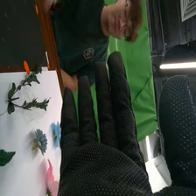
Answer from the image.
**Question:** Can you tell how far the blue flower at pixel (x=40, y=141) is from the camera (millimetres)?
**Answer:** About 217 millimetres from the camera.

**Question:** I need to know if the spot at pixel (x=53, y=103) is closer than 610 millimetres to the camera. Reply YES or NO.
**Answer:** YES.

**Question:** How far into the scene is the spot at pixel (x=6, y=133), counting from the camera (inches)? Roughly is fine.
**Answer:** Roughly 6 inches.

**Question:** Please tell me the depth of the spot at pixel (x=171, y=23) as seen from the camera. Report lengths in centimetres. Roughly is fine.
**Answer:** It's 163 centimetres away.

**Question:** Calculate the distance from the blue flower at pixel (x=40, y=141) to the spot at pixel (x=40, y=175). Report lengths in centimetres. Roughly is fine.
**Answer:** Straight line: 5 centimetres.

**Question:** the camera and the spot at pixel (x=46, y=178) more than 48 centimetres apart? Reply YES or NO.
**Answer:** NO.

